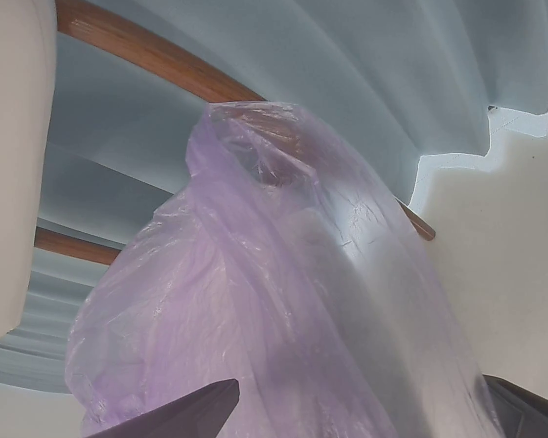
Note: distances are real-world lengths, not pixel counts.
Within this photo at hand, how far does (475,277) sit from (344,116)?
0.38 meters

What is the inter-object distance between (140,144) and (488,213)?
0.61 m

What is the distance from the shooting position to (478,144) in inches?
14.19

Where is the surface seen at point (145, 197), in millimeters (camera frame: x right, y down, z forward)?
(-200, -36, 395)

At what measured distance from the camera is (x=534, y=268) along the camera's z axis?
0.27 metres

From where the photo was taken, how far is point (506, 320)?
0.933 ft

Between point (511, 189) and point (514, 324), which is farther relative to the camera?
point (511, 189)

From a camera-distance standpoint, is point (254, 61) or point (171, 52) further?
point (254, 61)

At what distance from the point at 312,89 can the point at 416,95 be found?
0.16 meters

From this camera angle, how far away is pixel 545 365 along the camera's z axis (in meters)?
0.20

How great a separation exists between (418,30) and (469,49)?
0.17 metres

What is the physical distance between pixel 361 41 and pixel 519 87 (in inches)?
11.91

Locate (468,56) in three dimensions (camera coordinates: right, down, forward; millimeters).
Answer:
(290, -288, 301)

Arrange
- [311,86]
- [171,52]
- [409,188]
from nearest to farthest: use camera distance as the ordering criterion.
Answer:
[171,52], [311,86], [409,188]

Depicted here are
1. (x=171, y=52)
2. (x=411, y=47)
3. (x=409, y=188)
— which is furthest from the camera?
(x=409, y=188)

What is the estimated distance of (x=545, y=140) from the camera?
0.32 m

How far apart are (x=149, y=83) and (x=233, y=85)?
20.6cm

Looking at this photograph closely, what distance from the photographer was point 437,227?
458 mm

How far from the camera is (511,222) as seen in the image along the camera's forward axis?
33.5 centimetres

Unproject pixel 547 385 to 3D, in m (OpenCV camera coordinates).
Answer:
(0.420, 0.262, 0.185)

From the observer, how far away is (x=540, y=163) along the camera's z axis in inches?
12.45

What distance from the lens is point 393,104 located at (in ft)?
1.25
